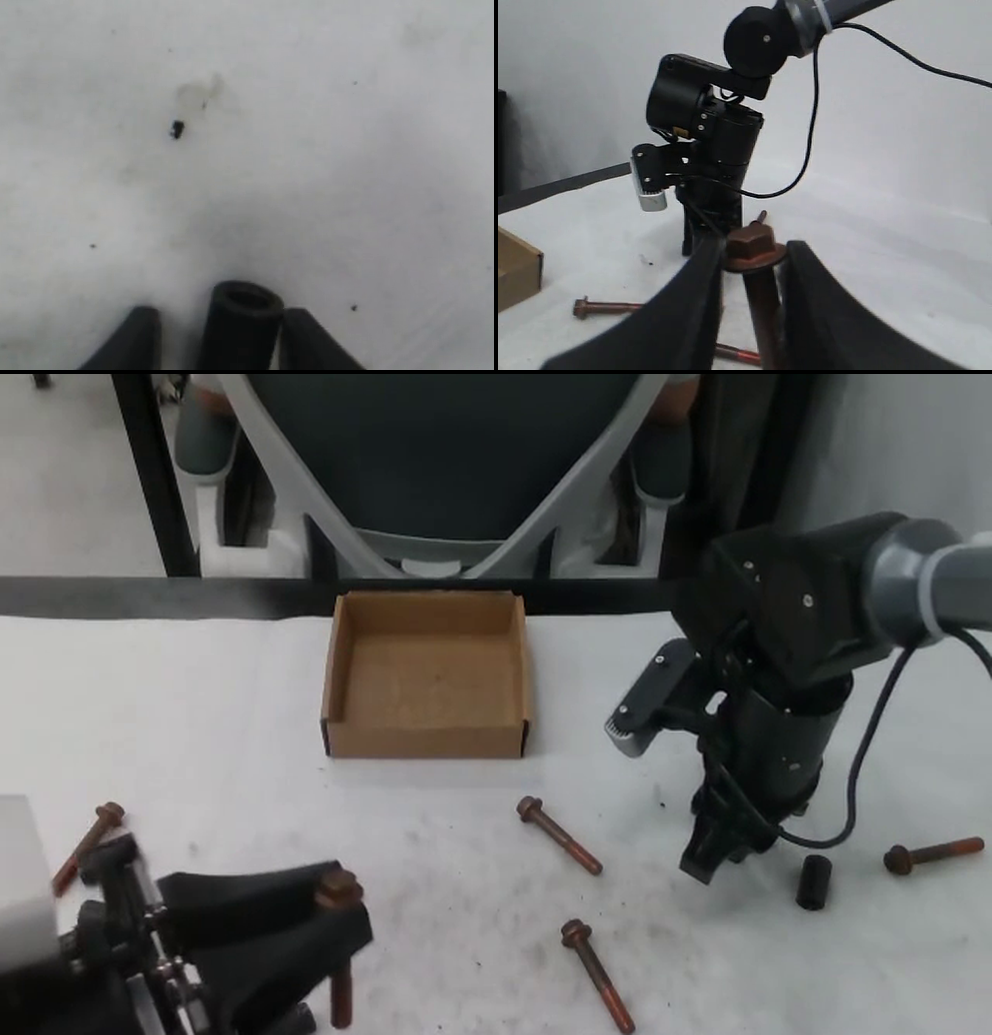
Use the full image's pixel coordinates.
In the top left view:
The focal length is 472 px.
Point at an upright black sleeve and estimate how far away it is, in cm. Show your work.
Position in the image: (238, 356)
Edge pixels: (198, 351), (267, 368)
Span in the image = √((267 − 198)² + (368 − 351)²) = 71 px
Real span ≈ 1.8 cm
Depth = focal length × real span ÷ span in the image = 472 × 1.8 ÷ 71 = 12.0 cm
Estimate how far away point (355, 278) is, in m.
0.14
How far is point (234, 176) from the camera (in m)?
0.12
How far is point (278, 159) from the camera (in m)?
0.12
